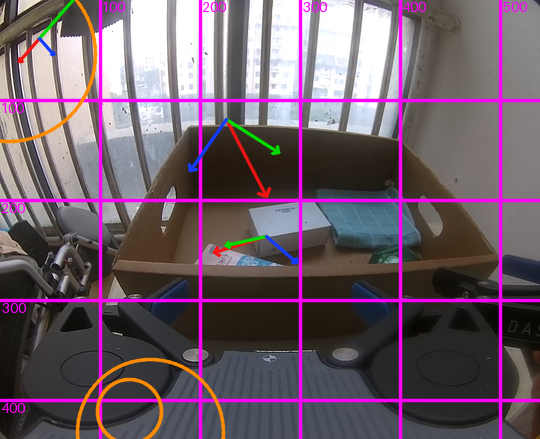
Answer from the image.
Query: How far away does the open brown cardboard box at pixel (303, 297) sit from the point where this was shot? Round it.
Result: 19 centimeters.
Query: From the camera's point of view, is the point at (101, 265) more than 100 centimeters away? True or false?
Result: False.
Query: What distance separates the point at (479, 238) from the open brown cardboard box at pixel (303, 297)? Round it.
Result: 23 centimeters.
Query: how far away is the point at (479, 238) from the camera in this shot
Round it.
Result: 23 centimeters.
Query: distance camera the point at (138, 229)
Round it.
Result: 22 centimeters.
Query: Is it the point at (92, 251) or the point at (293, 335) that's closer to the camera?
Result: The point at (293, 335).
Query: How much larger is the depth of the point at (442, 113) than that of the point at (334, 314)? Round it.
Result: 43 centimeters.
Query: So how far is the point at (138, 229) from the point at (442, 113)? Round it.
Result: 87 centimeters.
